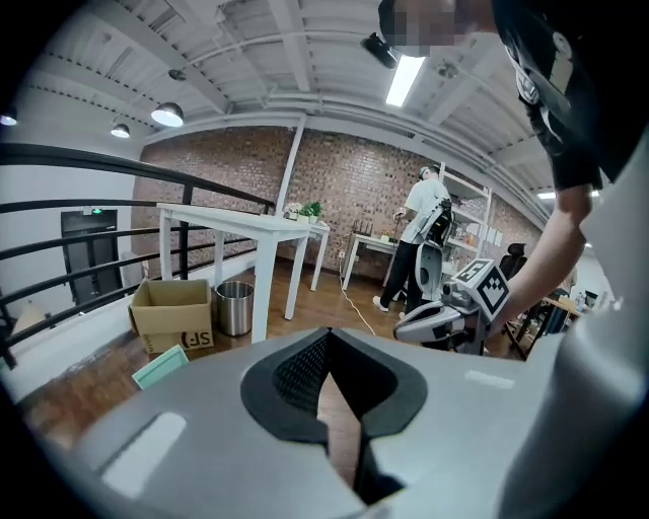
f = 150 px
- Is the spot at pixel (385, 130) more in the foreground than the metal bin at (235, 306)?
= no
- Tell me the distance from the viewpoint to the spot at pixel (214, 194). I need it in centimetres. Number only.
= 240
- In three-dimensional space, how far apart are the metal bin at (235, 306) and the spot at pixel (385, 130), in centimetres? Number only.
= 307
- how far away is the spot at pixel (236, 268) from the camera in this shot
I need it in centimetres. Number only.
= 167
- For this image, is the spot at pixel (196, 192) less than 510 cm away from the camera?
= yes
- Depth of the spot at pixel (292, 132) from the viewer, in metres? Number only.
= 2.14
